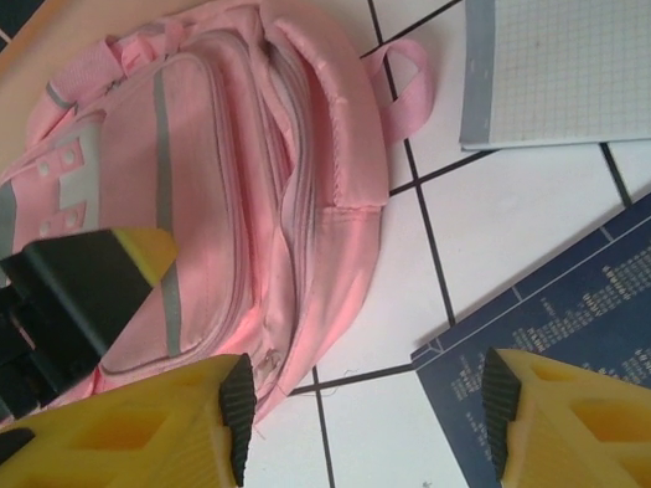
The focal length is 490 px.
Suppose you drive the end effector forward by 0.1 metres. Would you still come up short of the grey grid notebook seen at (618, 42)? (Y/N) Y
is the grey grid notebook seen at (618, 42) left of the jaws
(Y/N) N
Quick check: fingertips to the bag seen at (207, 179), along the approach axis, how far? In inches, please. 8.5
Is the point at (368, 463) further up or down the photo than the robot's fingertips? down
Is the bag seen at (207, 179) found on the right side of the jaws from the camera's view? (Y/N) N
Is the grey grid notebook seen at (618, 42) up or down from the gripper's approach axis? up
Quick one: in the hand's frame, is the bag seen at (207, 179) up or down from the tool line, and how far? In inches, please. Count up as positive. -2.3
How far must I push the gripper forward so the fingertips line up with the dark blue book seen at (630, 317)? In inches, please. 3.6
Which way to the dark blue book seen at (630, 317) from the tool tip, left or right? right
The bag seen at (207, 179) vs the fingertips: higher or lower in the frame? higher
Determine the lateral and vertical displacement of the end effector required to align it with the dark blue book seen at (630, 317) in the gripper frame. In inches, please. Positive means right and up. [4.4, -2.5]
